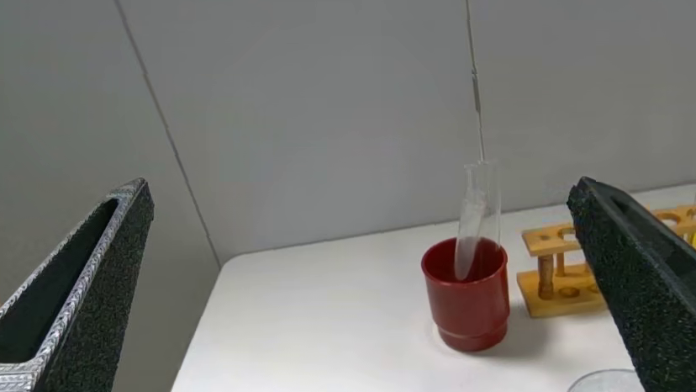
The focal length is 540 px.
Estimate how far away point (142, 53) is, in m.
0.682
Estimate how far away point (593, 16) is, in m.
0.602
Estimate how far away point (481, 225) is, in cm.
52.2
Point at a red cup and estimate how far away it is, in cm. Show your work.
Position in the image: (471, 302)
Edges: (429, 296), (507, 292)
Size in the image = √((507 − 429)² + (296 − 292)²) = 78 px
True size ≈ 7.2 cm
Distance = focal length × true size ÷ size in the image = 540 × 7.2 ÷ 78 = 49.8 cm
